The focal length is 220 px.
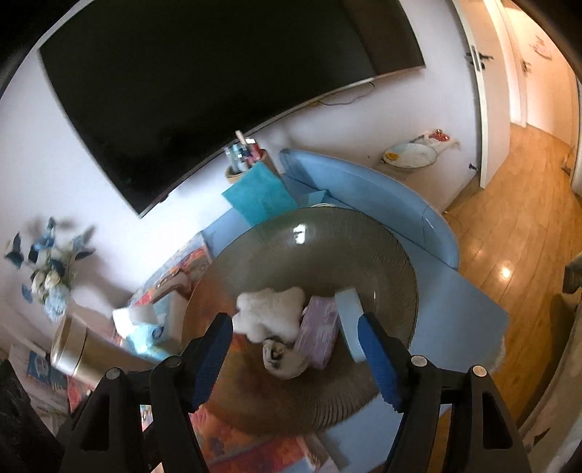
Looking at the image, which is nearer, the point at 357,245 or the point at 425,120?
the point at 357,245

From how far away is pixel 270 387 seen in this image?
0.715 feet

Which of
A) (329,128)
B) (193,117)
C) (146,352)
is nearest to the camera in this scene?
(146,352)

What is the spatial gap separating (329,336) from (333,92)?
1.680 ft

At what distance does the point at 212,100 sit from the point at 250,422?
0.486m

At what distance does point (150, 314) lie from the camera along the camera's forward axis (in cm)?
27.8

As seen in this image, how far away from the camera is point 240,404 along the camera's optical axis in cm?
19.4

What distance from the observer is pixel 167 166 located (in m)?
0.350

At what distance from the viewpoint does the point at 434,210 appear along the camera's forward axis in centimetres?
23.3

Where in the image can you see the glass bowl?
[309, 237]

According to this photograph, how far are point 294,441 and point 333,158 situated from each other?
0.413 metres

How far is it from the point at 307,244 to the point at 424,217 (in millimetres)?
159

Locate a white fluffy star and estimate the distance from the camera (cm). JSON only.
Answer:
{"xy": [269, 313], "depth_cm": 26.5}

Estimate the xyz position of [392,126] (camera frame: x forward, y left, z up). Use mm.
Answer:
(666, -367, 488)

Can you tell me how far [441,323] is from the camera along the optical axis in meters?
0.204

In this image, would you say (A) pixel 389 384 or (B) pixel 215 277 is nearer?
(A) pixel 389 384

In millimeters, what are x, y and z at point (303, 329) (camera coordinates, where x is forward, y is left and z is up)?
(248, -12, -82)

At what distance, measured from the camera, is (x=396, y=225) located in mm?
296

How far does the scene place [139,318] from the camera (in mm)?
272
